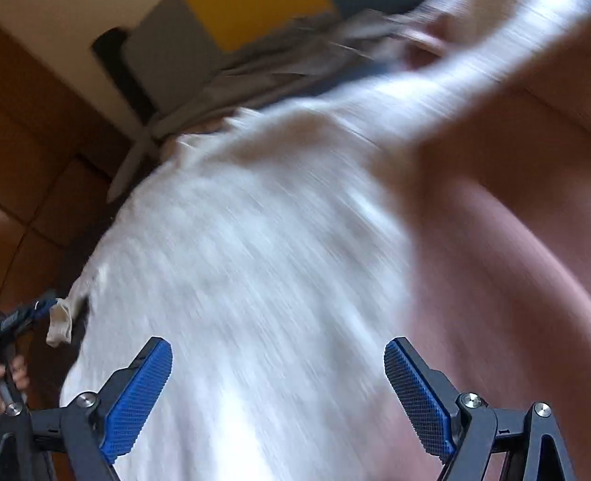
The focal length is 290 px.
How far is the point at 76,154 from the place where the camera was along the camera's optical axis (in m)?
0.950

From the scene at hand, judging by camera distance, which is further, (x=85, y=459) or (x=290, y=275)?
(x=290, y=275)

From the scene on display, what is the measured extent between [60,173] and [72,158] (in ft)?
0.307

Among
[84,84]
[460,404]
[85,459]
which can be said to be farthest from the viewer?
[84,84]

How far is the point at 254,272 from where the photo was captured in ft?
0.794

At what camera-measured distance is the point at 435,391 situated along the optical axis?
0.073 m

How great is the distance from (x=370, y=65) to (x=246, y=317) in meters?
0.491

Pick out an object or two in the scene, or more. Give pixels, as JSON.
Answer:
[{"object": "pinkish garment", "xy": [534, 257]}]

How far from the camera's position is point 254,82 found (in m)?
0.621

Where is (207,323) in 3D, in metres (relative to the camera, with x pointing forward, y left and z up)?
(0.233, 0.076, -0.072)

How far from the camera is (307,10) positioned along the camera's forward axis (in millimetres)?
561

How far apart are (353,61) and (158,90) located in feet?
2.422

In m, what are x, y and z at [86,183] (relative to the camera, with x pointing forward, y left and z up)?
(0.986, 0.902, 0.259)

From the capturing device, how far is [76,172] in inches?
37.29

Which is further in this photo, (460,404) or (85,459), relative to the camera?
(460,404)

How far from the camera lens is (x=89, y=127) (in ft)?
3.307

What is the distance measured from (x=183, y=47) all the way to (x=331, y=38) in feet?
1.639

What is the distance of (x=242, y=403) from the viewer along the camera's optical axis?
7.08 inches
